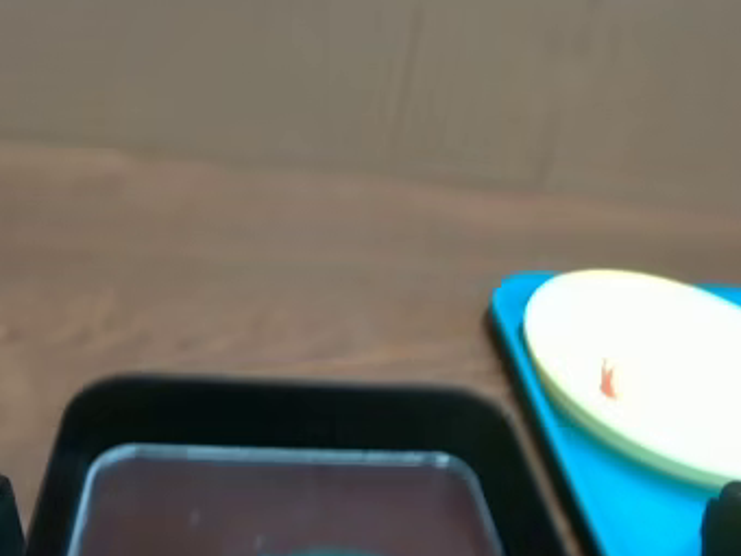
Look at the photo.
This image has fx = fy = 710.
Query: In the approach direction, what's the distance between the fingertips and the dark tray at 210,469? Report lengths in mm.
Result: 166 mm
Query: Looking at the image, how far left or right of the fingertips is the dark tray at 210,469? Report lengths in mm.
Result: left: 67 mm
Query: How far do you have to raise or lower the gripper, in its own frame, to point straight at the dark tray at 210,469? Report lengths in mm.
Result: down: 144 mm
